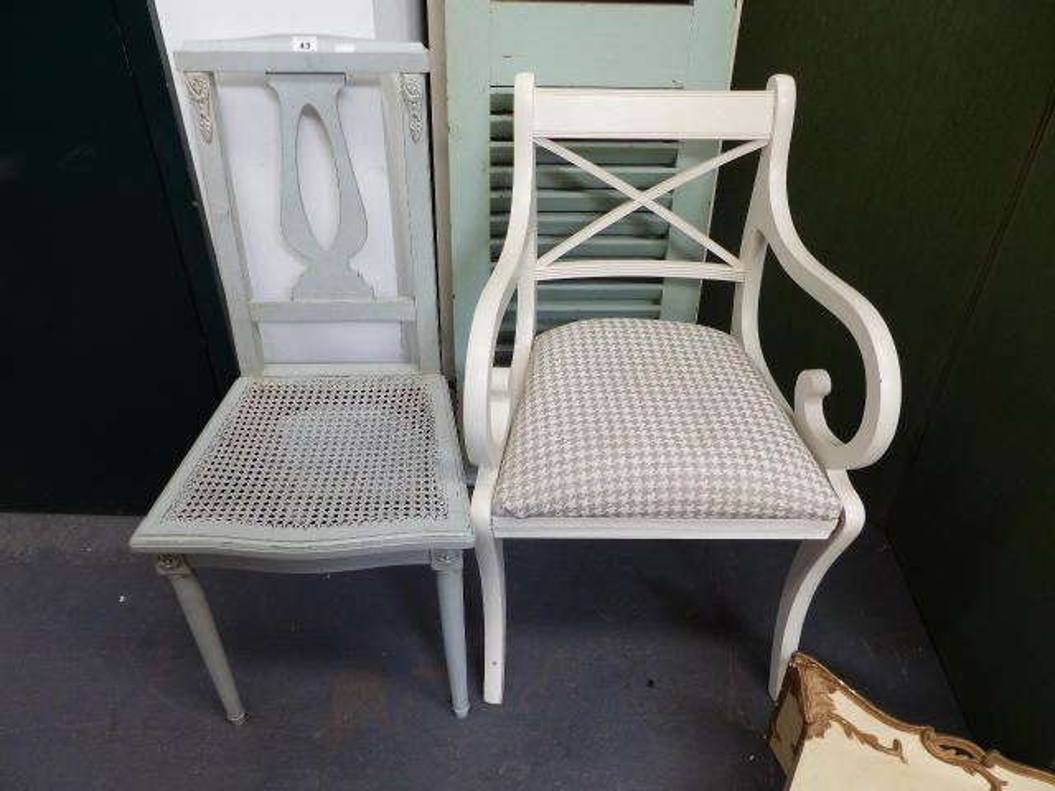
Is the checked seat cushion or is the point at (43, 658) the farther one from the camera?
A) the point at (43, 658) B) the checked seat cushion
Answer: A) the point at (43, 658)
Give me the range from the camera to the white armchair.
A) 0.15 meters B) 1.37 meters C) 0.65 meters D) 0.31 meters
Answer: B) 1.37 meters
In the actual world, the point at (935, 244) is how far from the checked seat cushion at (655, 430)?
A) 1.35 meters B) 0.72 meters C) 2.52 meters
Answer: B) 0.72 meters
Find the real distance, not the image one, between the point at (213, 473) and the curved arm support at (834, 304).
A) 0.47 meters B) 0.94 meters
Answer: B) 0.94 meters
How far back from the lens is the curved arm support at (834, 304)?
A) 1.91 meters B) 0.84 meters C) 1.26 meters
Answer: C) 1.26 meters
